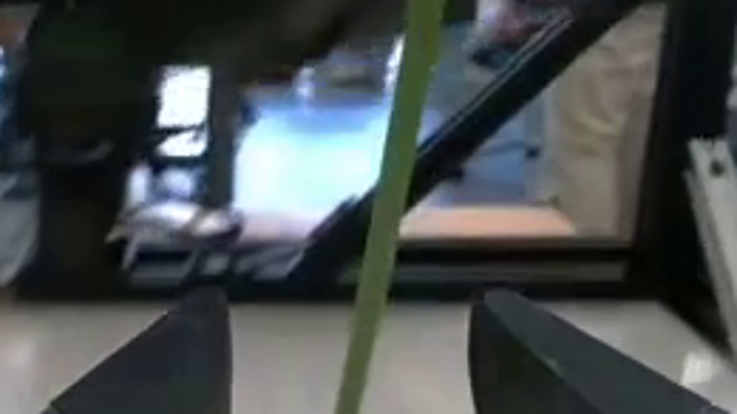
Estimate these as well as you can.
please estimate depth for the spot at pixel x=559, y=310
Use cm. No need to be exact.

Approximately 57 centimetres.

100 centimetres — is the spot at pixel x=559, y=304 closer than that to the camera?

yes

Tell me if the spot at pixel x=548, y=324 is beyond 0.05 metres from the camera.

yes

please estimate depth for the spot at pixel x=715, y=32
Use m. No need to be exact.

Estimated at 0.55 metres.

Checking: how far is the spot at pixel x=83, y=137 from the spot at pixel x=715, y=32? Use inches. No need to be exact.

Approximately 14 inches.

